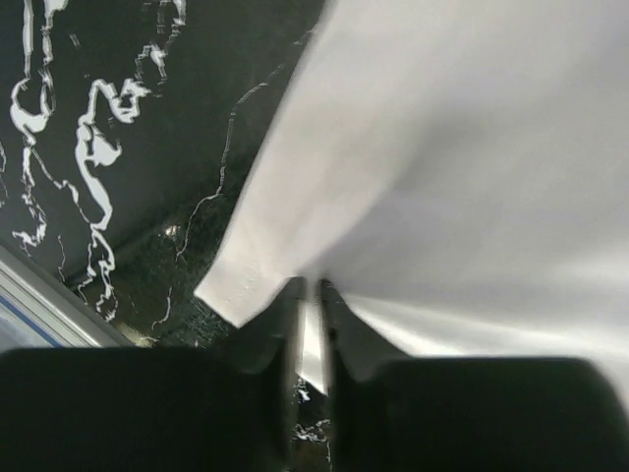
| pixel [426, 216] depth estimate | 11.5 centimeters |
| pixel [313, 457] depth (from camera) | 23.7 centimeters |
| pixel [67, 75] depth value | 15.2 centimeters |
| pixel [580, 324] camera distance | 11.2 centimeters |
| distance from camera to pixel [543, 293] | 11.2 centimeters |
